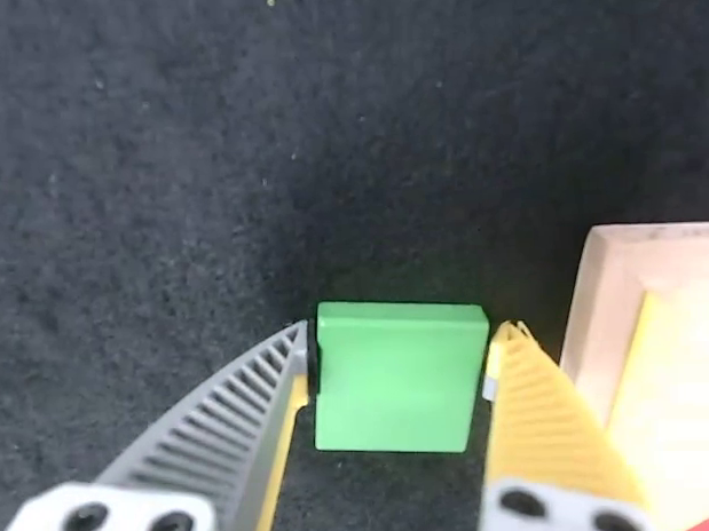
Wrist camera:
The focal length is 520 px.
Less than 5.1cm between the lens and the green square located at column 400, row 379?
No.
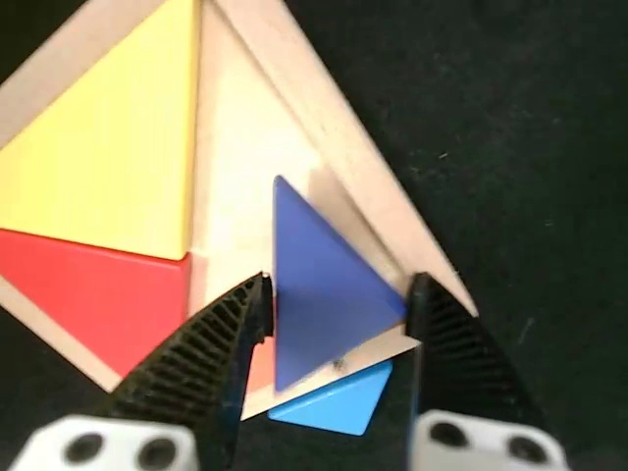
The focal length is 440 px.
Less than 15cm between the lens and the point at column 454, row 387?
Yes.
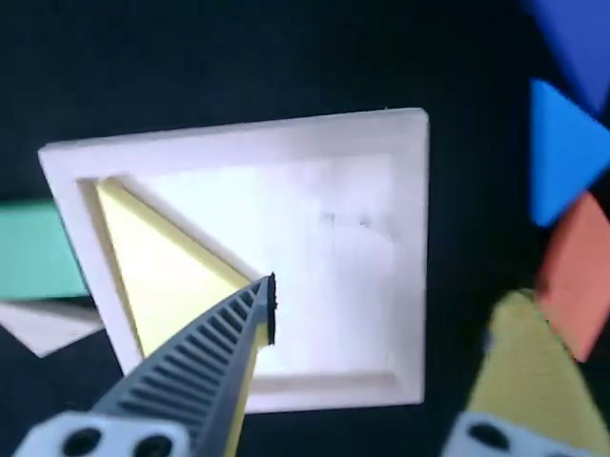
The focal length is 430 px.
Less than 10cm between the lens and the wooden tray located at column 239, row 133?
No.
